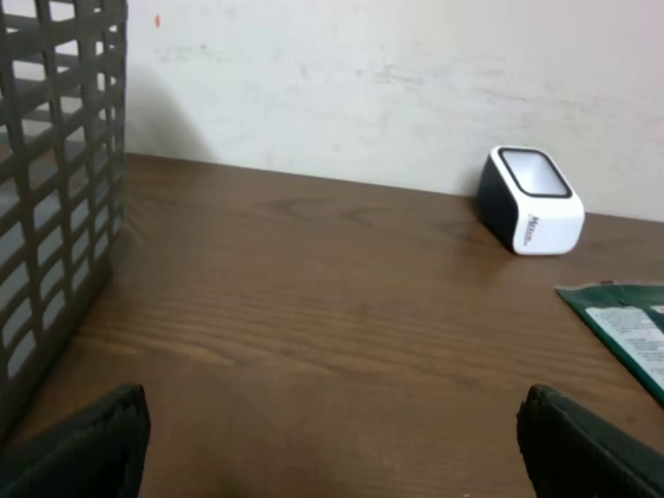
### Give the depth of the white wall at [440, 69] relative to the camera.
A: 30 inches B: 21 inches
B

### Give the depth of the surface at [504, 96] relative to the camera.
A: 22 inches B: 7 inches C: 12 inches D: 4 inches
A

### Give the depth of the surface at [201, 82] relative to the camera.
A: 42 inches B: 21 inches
B

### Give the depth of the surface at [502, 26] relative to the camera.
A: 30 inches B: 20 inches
B

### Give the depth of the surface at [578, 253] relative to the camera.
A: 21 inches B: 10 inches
A

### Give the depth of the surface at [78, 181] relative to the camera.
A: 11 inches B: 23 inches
A

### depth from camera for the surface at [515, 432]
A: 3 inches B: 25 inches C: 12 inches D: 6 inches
C

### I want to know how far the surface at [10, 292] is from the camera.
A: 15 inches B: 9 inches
B

